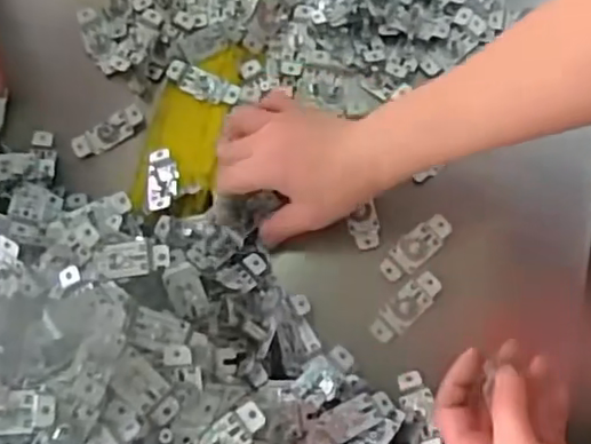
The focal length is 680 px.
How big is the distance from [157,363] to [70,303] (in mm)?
68

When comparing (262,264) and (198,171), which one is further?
(198,171)

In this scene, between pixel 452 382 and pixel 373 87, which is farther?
pixel 373 87

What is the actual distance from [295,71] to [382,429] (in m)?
0.301

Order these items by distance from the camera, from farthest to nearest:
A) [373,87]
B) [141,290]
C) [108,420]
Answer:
[373,87], [141,290], [108,420]

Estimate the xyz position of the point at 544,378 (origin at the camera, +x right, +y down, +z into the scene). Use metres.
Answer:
(0.165, 0.103, 0.444)

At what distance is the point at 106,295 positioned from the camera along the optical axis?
44.6 centimetres

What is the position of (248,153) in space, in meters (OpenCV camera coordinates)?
(-0.035, -0.051, 0.505)

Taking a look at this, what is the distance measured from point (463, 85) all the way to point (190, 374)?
0.843 ft

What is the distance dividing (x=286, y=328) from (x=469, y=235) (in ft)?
0.604

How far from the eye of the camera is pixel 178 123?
1.952 ft

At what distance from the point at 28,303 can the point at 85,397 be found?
95 millimetres

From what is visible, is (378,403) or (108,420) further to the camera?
(378,403)

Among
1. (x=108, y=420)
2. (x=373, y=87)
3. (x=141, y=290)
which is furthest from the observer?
(x=373, y=87)

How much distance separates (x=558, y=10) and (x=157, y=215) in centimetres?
32.5

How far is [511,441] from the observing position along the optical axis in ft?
1.293

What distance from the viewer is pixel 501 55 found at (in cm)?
42.2

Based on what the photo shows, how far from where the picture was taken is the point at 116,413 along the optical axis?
0.416m

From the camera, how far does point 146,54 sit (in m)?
0.589

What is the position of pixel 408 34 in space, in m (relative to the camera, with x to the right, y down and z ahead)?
(0.097, -0.161, 0.579)

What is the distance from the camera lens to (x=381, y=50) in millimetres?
576

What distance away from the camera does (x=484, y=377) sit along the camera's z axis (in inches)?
17.08

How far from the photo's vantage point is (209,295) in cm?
49.7
